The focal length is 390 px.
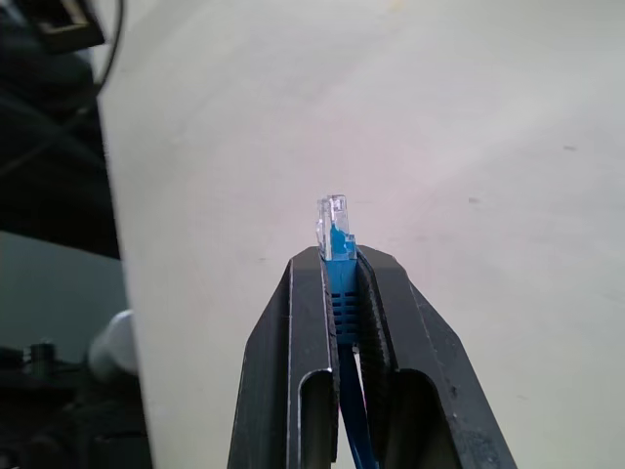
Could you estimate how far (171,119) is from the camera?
299 millimetres

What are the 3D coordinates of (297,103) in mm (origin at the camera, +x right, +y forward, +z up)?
(-6, 245, 84)

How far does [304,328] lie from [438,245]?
118 millimetres

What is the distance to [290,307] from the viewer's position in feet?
0.233

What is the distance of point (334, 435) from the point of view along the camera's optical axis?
0.064 m

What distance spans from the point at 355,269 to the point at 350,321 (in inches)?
0.46

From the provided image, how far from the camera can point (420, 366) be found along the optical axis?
0.198ft

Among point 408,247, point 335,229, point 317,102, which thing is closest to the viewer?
point 335,229

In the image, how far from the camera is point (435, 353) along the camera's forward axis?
0.063 meters

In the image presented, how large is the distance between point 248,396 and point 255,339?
0.011 metres

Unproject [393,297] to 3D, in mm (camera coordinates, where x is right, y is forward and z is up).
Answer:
(16, 72, -12)

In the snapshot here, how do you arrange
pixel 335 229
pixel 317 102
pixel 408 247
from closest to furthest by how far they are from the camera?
pixel 335 229 → pixel 408 247 → pixel 317 102

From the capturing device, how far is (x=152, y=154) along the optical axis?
294 mm

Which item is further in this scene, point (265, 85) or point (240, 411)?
point (265, 85)

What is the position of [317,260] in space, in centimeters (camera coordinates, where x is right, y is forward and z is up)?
(0.2, 8.6, -0.6)

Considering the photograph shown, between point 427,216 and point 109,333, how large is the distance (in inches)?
15.05

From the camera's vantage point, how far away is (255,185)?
233mm

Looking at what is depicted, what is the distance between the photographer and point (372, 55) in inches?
9.10

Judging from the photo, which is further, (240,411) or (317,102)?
(317,102)

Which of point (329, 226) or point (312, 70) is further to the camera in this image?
point (312, 70)

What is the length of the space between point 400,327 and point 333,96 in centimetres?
19.5

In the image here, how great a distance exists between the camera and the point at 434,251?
16.8 centimetres

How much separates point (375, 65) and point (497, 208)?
0.116 metres
